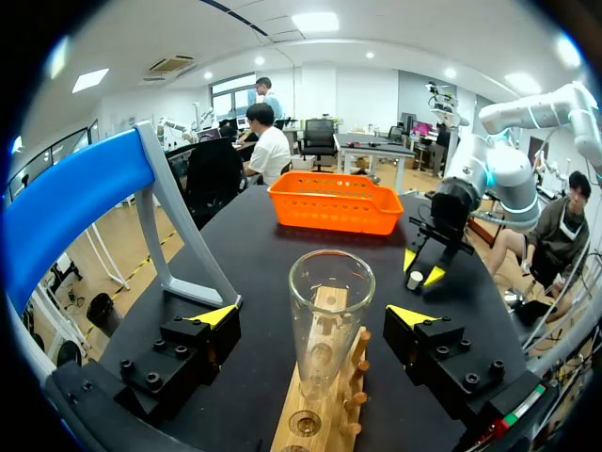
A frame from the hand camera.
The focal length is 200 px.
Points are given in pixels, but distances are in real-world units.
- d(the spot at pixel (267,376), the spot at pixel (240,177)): 1.04 metres
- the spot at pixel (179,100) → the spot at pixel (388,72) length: 5.39 metres
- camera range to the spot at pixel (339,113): 4.24 metres
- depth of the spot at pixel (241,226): 0.46 metres
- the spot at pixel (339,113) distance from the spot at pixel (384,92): 1.31 metres
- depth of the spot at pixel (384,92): 3.74 metres
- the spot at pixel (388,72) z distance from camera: 3.41 metres
